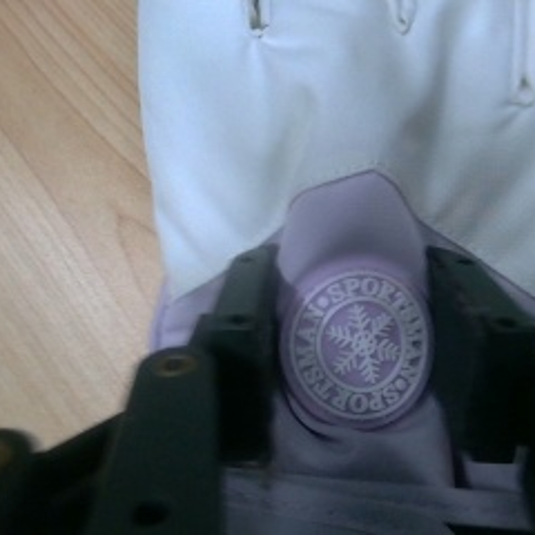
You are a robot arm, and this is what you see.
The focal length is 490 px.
- Compute the depth of the round snowflake badge in camera coordinates. Reply in plain English.
- Depth: 8.7 cm.
- How much is the width of the round snowflake badge? Reply in plain English.
- Just about 2.6 cm.
